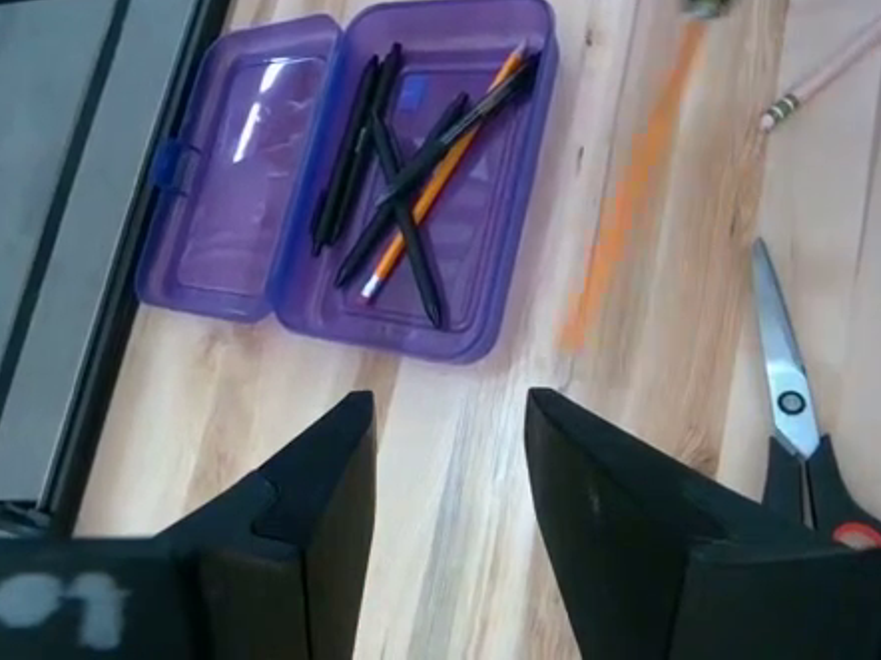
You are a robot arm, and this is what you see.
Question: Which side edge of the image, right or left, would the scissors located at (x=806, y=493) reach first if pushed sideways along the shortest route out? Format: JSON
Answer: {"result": "right"}

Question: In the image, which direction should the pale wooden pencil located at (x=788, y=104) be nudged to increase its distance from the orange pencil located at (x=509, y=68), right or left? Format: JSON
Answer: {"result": "right"}

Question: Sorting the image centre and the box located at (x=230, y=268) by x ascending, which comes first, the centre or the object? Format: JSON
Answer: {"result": "the object"}

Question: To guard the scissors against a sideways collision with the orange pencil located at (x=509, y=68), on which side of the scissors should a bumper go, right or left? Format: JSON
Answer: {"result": "left"}

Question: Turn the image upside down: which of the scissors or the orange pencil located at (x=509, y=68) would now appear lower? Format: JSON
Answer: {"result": "the orange pencil"}

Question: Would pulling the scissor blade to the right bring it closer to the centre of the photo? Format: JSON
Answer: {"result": "no"}

